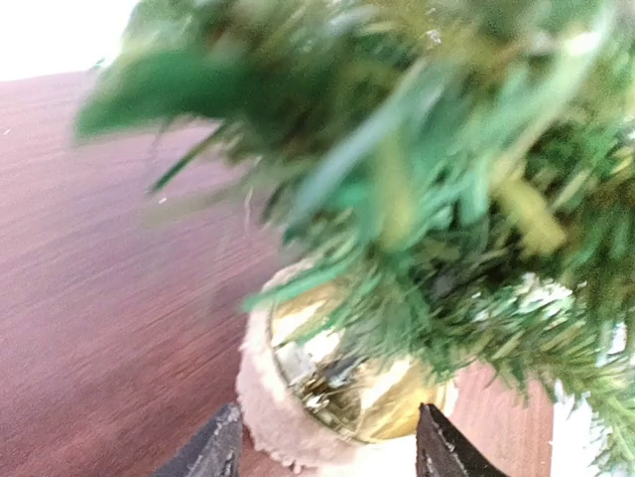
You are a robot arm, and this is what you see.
Give me the depth of the surface at column 265, row 432. Reply in plain English. -> I'd say 0.143 m.
camera to the surface at column 67, row 118 distance pls
Reply in plain English. -> 0.244 m.
please estimate depth for the surface at column 337, row 366
Reply in plain English. -> About 0.162 m from the camera.
Depth check: which is nearer the camera, the surface at column 248, row 212 or the surface at column 135, row 452? Reply in plain English. -> the surface at column 135, row 452
Can you measure the surface at column 248, row 212 to the surface at column 67, row 118? Reply in plain English. -> Roughly 0.215 m.
